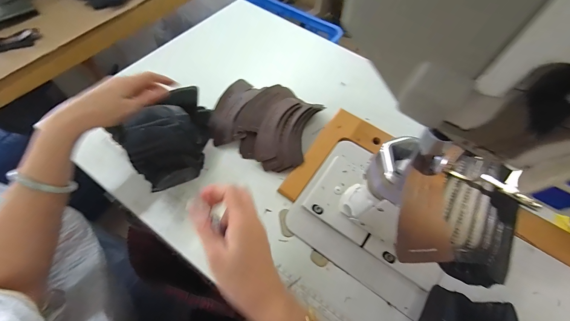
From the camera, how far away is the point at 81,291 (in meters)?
0.38

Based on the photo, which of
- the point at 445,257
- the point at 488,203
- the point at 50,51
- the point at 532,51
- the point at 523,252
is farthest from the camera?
the point at 50,51

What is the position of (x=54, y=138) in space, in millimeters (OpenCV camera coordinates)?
(-268, -26, 304)

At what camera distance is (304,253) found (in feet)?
1.20

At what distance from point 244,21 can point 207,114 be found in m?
0.29

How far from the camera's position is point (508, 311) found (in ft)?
1.02

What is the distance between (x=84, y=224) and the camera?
0.42 metres

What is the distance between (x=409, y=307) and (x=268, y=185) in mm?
250

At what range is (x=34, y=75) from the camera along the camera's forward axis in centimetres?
50.4

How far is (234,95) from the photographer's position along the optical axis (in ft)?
1.59

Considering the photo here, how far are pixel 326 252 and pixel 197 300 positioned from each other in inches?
8.35

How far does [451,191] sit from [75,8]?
30.30 inches

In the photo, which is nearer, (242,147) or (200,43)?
(242,147)

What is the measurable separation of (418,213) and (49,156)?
0.40 m

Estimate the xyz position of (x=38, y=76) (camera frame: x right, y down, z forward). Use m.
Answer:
(-0.481, -0.164, 0.510)

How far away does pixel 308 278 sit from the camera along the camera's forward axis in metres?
0.35

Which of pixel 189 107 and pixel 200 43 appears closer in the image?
pixel 189 107

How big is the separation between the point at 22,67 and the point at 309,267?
617 millimetres

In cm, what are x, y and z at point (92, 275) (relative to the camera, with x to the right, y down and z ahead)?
(-28.6, 17.1, 38.8)

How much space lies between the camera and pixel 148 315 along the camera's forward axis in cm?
46.4

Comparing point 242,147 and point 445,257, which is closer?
point 445,257

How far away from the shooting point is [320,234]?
0.38m

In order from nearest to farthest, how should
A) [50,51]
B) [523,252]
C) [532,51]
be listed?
[532,51] → [523,252] → [50,51]
